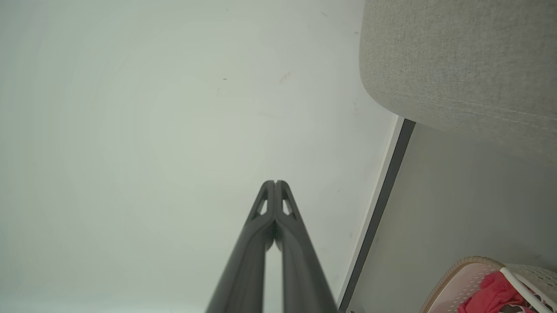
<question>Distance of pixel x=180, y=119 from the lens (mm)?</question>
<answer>621</answer>
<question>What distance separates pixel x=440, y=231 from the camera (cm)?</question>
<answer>56.1</answer>
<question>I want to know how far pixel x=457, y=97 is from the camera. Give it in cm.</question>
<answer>18.4</answer>
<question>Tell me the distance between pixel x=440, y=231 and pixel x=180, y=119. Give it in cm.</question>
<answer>80.0</answer>
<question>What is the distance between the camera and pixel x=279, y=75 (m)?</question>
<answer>0.587</answer>
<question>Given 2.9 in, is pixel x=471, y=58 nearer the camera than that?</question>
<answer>No</answer>
